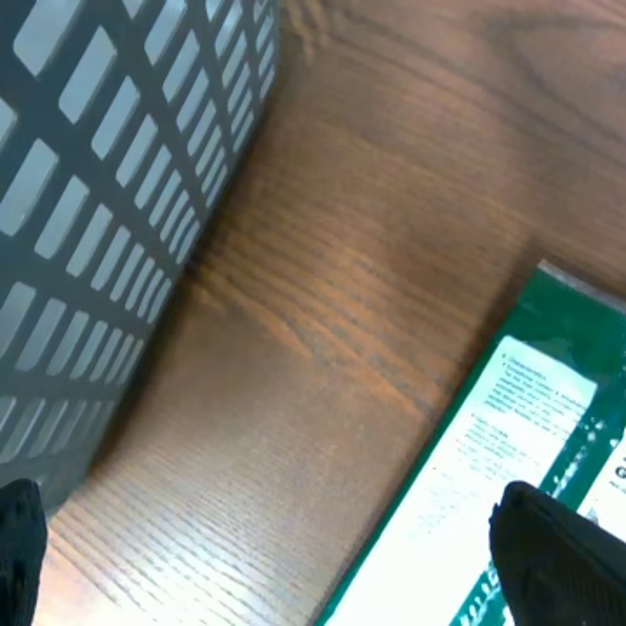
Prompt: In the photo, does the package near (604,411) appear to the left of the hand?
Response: no

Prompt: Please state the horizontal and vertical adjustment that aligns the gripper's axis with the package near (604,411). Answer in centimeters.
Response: right: 17.0 cm; down: 9.4 cm

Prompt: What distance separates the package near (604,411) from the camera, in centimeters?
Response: ~27.9 cm

